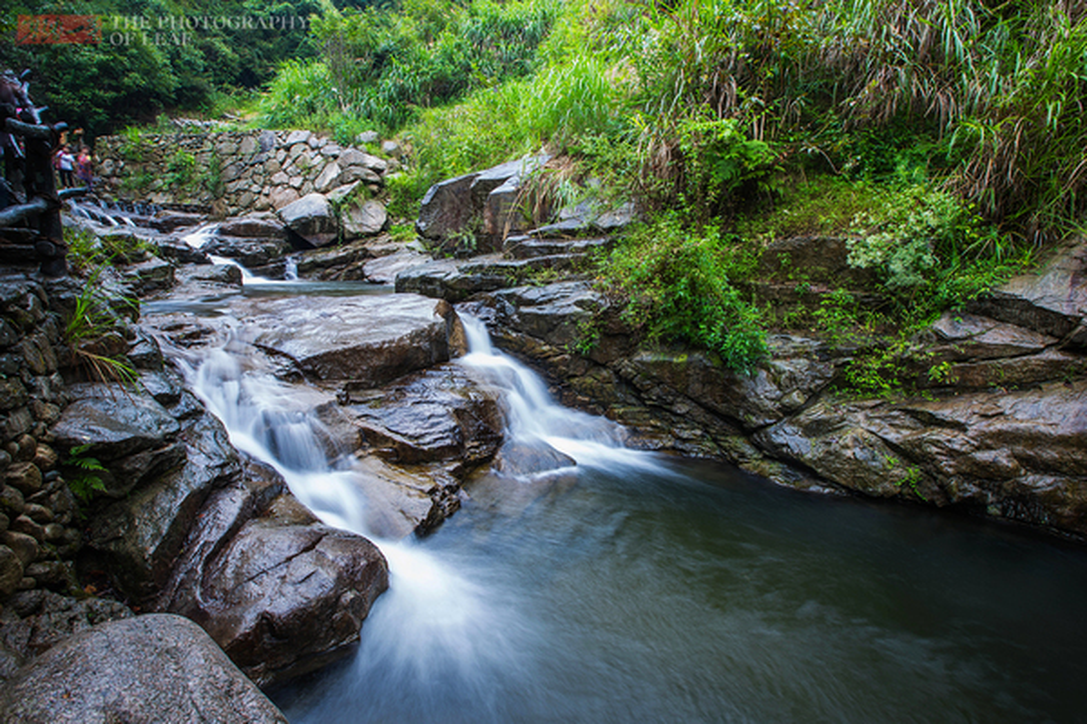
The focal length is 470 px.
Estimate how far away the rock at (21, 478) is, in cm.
233.0
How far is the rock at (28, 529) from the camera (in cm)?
228.9
